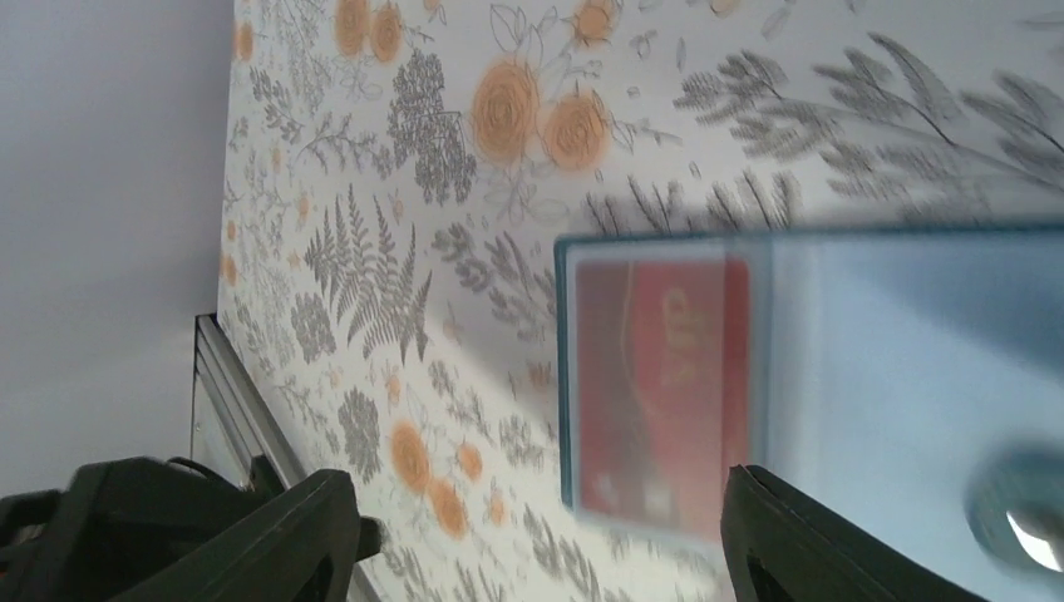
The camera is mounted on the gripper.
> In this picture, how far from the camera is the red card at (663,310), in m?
0.163 metres
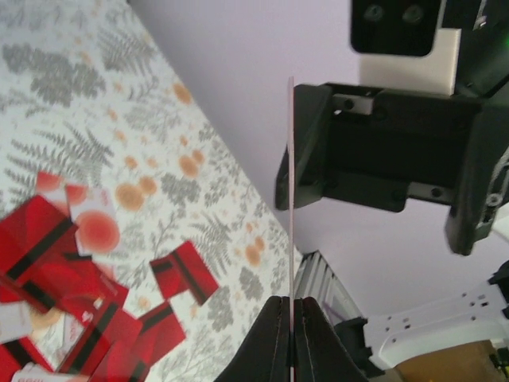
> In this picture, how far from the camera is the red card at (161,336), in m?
0.406 metres
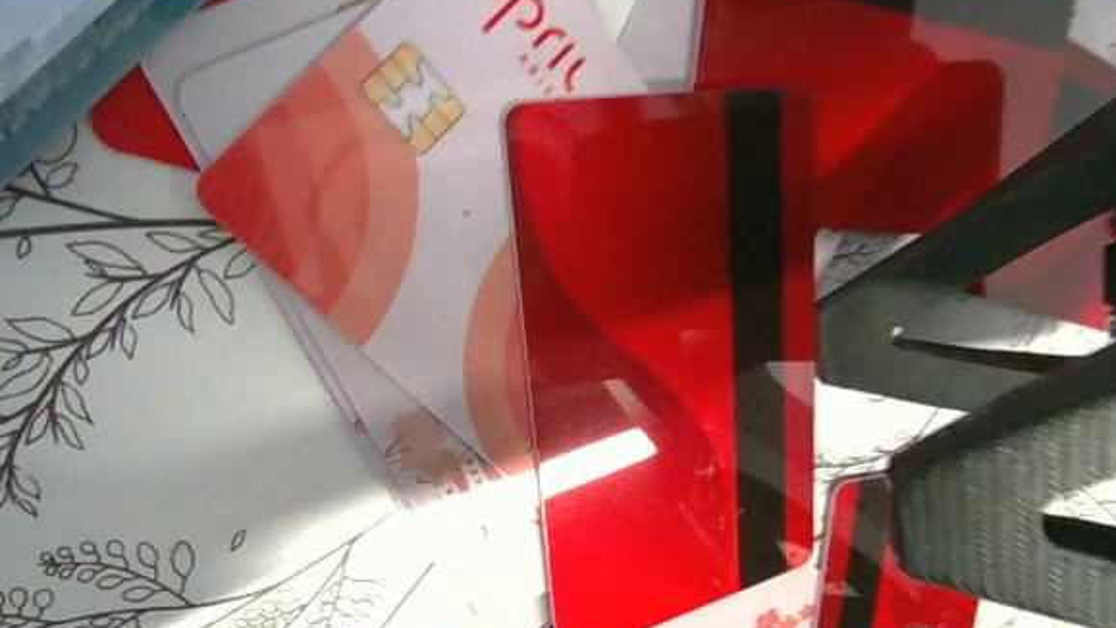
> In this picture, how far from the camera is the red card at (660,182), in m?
0.126 metres
